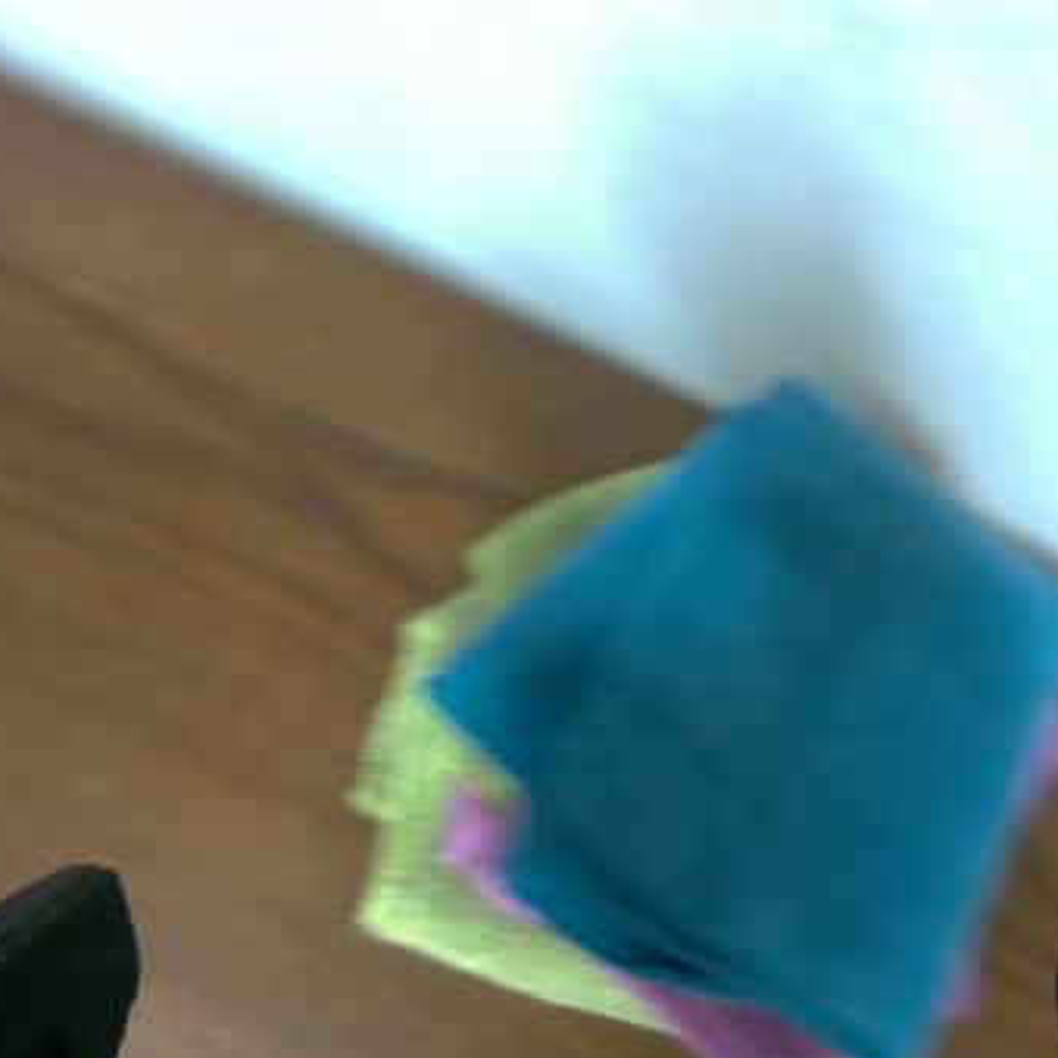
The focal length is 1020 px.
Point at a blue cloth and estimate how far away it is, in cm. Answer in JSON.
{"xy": [756, 697], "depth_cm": 25.6}
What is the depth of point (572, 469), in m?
0.390
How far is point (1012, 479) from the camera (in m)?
0.426
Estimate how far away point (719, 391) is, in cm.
44.3
